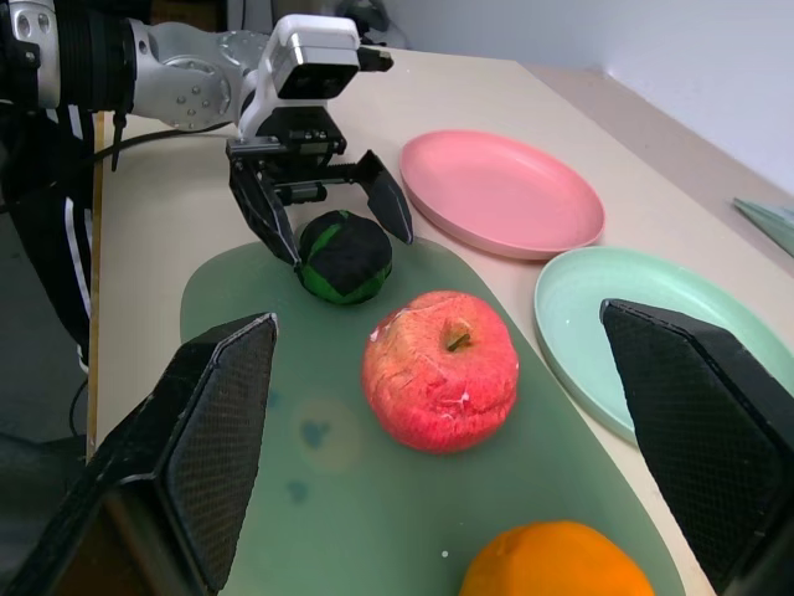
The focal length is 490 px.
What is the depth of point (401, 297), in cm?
33.3
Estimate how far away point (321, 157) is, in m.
0.316
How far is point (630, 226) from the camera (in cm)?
48.4
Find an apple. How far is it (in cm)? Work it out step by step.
Location: (439, 371)
Edge pixels: (403, 308), (482, 440)
Size in pixels = sqrt((482 - 403)^2 + (440 - 308)^2) = 154 px
Physical size ≈ 7.1 cm
Distance from the camera = focal length * physical size / size in pixels = 490 * 7.1 / 154 = 22.6 cm
